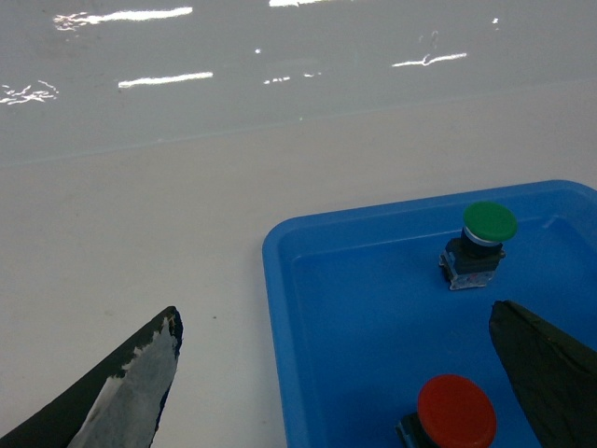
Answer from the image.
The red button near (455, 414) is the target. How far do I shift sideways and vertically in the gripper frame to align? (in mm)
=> Shift 66 millimetres right and 102 millimetres down.
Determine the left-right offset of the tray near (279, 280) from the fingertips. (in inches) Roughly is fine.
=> Left by 1 inch.
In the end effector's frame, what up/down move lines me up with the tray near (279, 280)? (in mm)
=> It's 114 millimetres down.
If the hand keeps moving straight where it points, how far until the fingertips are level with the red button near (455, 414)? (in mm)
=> 40 millimetres.
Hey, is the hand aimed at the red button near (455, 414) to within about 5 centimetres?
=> No.
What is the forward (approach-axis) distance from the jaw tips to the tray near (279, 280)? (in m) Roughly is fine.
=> 0.16 metres.
